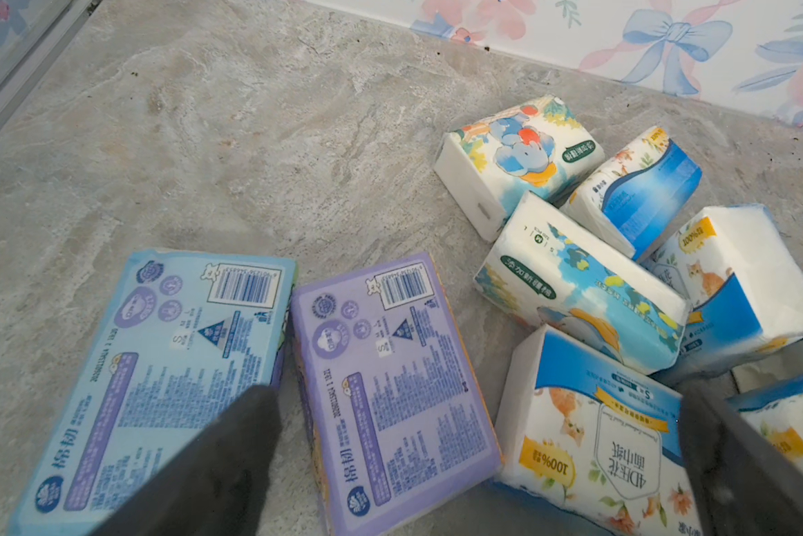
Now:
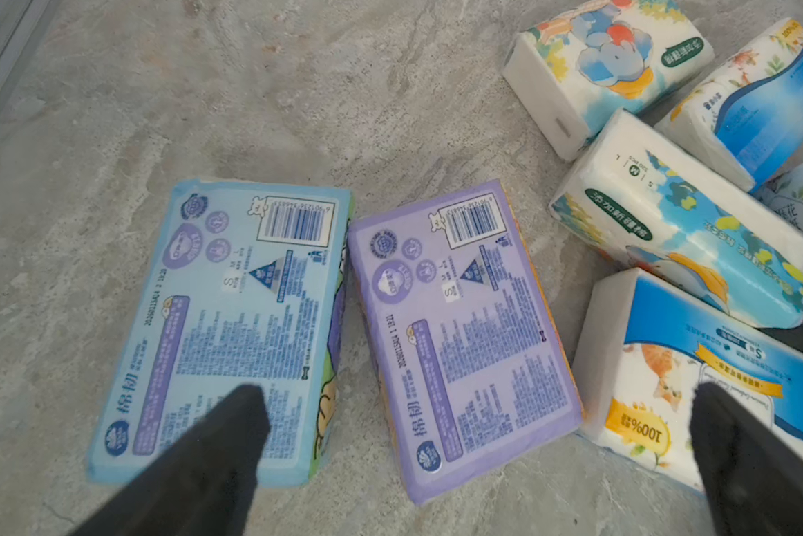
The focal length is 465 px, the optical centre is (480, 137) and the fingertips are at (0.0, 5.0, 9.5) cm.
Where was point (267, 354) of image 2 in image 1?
[210, 406]
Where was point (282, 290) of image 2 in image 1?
[228, 346]
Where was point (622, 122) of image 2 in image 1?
[528, 200]
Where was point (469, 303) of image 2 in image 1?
[400, 358]
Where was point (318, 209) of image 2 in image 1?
[265, 275]
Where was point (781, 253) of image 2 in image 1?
[657, 305]
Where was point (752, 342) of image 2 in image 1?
[642, 385]
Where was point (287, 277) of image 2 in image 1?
[233, 335]
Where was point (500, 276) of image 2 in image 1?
[428, 334]
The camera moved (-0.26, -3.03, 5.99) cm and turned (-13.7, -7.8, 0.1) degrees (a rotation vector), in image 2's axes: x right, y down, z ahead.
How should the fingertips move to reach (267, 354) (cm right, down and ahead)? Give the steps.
Match in image 1: (210, 406)
Lens distortion: small
Without the rotation = (210, 406) rotated by (13.7, 7.8, -0.1) degrees = (310, 262)
Parallax in y = 262 - 354 = -92 px
Pixels from centre = 262 - 137 = 125 px
Depth = (focal length * move down - pixels from centre * move ahead) / parallax = (465 * (-3.03) - 125 * 5.99) / (-92) = (-1408.95 - 748.75) / (-92) = -2157.7 / (-92) = 23.5 cm
Right of the camera ~ -10.8 cm
Down from the camera ~ 10.2 cm
From the fingertips = (right, down, depth) - fingertips = (-10.8, 10.2, 23.5) - (0.0, 5.0, 9.5) = (-10.8, 5.2, 14.0) cm
Is that point where the fingertips would close? no
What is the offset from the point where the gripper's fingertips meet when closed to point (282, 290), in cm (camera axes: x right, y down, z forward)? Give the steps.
Match in image 1: (228, 346)
Lens distortion: small
Without the rotation = (228, 346) rotated by (13.7, 7.8, -0.1) degrees = (319, 215)
Parallax in y = 215 - 290 = -75 px
Pixels from centre = 215 - 137 = 78 px
Depth = (focal length * move down - pixels from centre * move ahead) / parallax = (465 * (-3.03) - 78 * 5.99) / (-75) = (-1408.95 - 467.22) / (-75) = -1876.17 / (-75) = 25.0 cm
Right of the camera ~ -10.7 cm
Down from the camera ~ 7.7 cm
From the fingertips = (right, down, depth) - fingertips = (-10.7, 7.7, 25.0) - (0.0, 5.0, 9.5) = (-10.7, 2.7, 15.5) cm
Is that point where the fingertips would close? no
